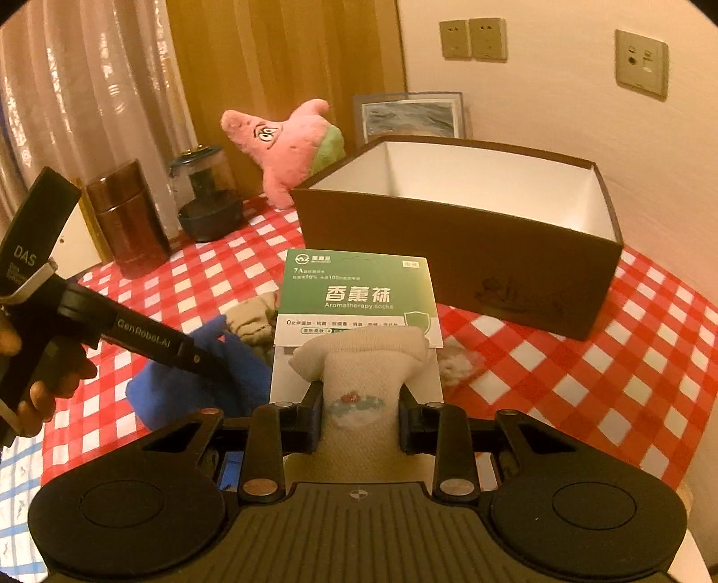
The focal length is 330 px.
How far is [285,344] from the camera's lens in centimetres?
15.8

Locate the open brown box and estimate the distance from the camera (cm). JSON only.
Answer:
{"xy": [449, 251], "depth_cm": 30.5}

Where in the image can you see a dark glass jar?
(207, 193)

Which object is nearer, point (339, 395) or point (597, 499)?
point (597, 499)

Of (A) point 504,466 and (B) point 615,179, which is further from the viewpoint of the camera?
(B) point 615,179

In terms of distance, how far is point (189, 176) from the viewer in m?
0.48

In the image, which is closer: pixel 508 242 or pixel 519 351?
pixel 508 242

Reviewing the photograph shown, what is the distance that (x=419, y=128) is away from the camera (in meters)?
0.58

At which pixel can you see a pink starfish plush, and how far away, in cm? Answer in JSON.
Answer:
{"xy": [292, 144], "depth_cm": 53.4}

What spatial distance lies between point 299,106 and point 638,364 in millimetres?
725

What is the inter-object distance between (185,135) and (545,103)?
1.31 metres

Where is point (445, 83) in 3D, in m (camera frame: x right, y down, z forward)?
(0.188, -0.487, 0.581)

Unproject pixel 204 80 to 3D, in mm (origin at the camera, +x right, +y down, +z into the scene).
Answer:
(-291, -436, 475)

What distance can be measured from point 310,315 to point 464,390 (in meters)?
0.17

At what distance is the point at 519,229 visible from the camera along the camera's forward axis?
0.25 m

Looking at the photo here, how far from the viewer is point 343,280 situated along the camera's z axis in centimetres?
18.3

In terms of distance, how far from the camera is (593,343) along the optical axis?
0.28m

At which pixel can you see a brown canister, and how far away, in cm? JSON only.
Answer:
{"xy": [128, 220], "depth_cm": 44.3}

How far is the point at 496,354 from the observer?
0.29 m

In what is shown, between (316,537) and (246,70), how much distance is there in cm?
71.4

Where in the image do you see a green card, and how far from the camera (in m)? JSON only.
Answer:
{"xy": [359, 296], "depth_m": 0.177}

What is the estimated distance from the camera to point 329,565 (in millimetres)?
39
